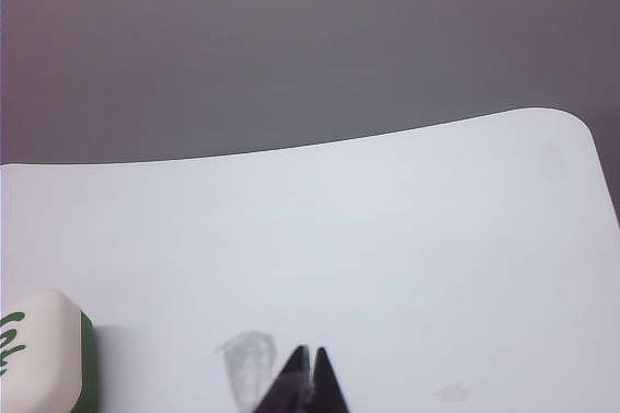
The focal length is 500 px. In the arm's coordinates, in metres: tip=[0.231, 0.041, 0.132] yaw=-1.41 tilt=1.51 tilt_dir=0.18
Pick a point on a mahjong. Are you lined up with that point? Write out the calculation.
Mahjong: pixel (44, 360)
Going straight down, the gripper lands: below the image
Offset right in the image: about -0.218 m
Offset up in the image: about 0.114 m
Image right, in the arm's axes = (cos(yaw), sin(yaw)) = (cos(-1.41), sin(-1.41)) = (0.160, -0.987)
Image up, in the arm's axes = (-sin(yaw), cos(yaw)) = (0.987, 0.160)
Move = offset right * image right + offset up * image up = -0.218 * (0.160, -0.987) + 0.114 * (0.987, 0.160) = (0.078, 0.233) m
Goal = tip + move = (0.231, 0.041) + (0.078, 0.233) = (0.309, 0.274) m
Distance to move = sqrt(0.078^2 + 0.233^2) = 0.246 m
Lined up (within 0.02 m)? 0.246 >= 0.02, so no
